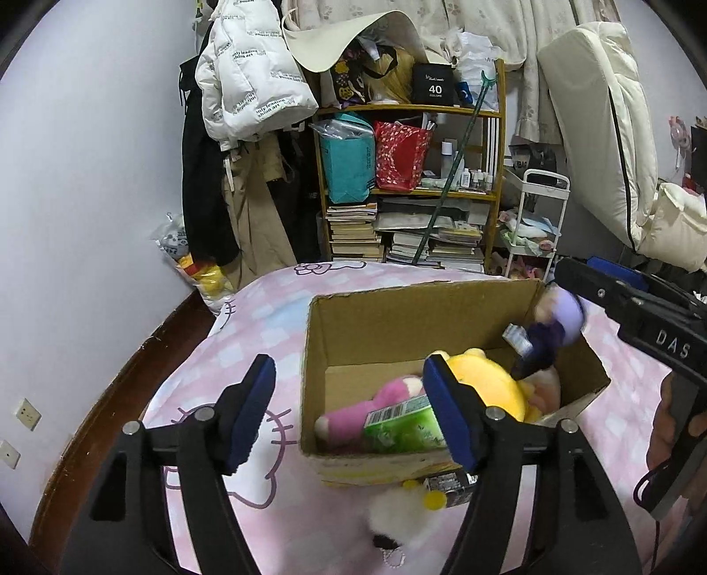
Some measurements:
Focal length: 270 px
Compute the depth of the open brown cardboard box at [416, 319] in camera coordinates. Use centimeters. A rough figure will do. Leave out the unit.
26
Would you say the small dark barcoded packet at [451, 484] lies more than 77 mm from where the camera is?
yes
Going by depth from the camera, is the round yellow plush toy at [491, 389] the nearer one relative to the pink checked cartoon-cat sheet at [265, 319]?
yes
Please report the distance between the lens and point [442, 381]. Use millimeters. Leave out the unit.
92
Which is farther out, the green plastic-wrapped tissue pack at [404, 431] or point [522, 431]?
green plastic-wrapped tissue pack at [404, 431]
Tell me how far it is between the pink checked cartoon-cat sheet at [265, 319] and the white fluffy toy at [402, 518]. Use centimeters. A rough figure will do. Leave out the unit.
34
